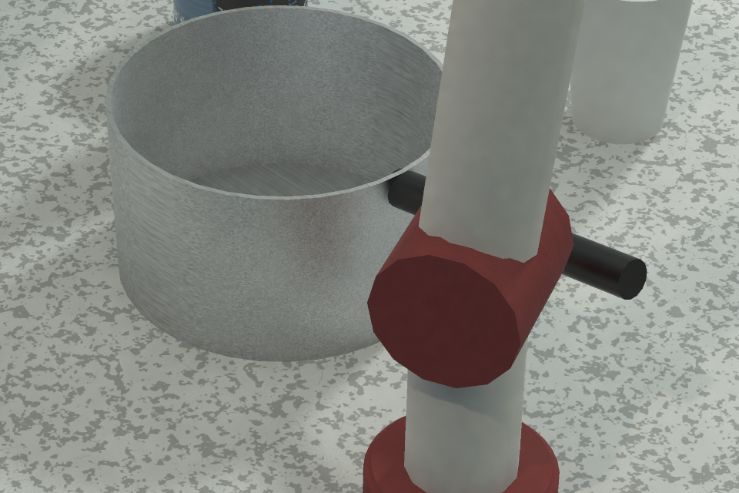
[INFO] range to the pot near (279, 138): 161 cm
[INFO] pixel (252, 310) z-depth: 145 cm
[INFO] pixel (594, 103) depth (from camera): 164 cm
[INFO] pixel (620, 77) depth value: 162 cm
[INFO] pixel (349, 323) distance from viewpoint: 147 cm
